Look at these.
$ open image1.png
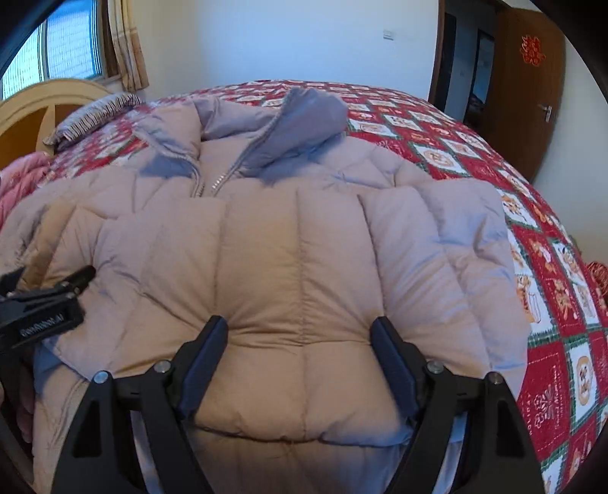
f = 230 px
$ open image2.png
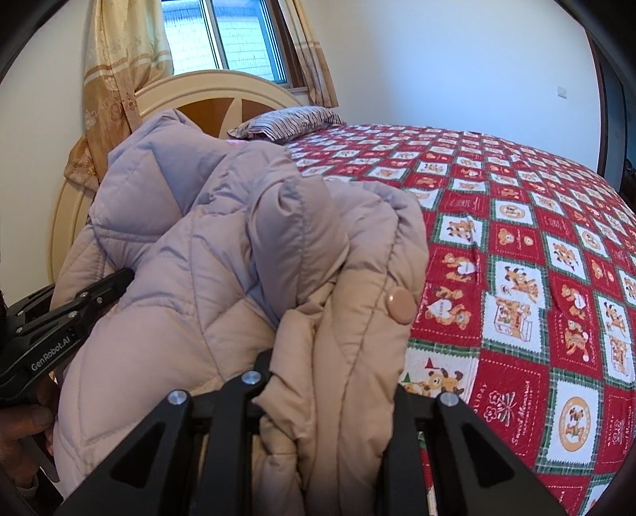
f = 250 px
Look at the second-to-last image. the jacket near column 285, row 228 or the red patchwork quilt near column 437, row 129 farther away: red patchwork quilt
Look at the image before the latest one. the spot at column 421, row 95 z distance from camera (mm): 1472
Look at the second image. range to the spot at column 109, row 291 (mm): 128
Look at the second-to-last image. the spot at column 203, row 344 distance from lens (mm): 81
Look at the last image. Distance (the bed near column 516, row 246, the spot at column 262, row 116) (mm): 1292
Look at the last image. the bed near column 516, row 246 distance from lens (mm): 250
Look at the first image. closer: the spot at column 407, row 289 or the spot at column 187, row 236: spot at column 407, row 289
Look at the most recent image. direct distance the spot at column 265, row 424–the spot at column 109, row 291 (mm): 148
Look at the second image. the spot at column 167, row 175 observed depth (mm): 145
